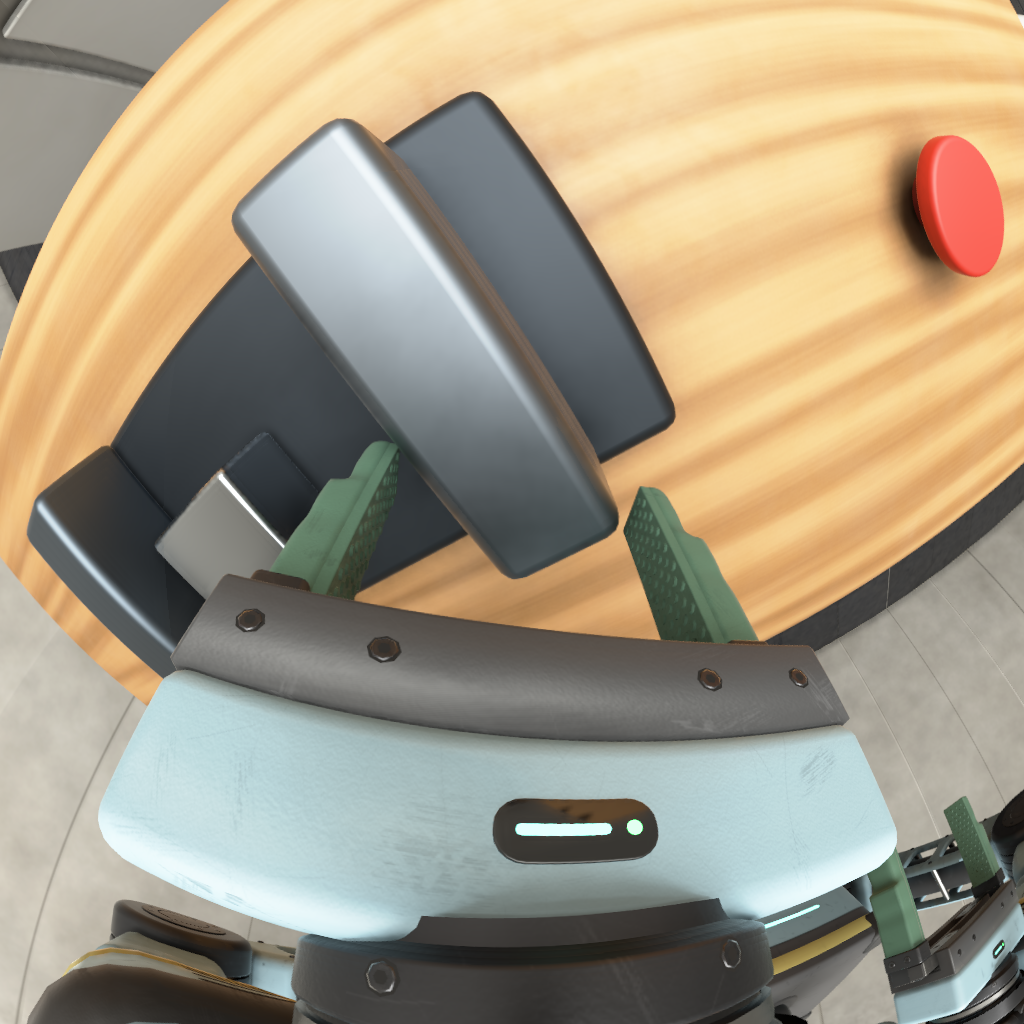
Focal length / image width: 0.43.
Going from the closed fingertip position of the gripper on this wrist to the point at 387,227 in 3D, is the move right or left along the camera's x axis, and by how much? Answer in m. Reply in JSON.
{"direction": "left", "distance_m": 0.035}

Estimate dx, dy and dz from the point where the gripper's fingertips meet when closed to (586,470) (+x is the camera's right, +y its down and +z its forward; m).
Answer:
(0.022, -0.005, -0.012)

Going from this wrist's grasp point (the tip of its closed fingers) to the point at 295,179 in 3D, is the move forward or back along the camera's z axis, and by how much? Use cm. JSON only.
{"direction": "back", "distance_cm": 6.5}

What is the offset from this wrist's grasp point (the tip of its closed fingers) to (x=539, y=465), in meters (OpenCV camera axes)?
(0.006, -0.006, -0.016)

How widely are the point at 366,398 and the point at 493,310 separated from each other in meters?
0.04

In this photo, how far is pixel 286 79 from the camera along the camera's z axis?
11.9 centimetres

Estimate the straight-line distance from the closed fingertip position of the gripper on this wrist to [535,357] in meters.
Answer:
0.05

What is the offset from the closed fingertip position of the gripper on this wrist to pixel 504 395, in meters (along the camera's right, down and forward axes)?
(-0.004, -0.025, -0.029)

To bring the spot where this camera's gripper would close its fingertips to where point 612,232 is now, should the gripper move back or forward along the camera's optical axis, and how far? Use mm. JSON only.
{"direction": "forward", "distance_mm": 19}

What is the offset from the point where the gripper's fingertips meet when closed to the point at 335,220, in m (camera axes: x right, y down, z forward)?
(-0.050, -0.071, -0.057)

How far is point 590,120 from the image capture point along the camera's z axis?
141 millimetres

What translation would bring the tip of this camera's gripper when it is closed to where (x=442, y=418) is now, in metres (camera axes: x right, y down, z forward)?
(-0.023, -0.020, -0.025)

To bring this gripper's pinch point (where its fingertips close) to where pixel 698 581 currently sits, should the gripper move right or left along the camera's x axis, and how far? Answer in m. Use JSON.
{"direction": "right", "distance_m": 0.046}

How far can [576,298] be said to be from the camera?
0.17m

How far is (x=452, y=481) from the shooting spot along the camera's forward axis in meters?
0.14

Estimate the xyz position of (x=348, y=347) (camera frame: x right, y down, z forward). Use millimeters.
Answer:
(-47, -47, 115)

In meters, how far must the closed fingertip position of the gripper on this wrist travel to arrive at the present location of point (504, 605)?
0.15

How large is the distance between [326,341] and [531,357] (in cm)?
6.5

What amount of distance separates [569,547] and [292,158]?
15.3 centimetres

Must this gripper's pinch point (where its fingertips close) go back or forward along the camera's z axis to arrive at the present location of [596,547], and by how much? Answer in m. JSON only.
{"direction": "forward", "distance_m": 0.113}
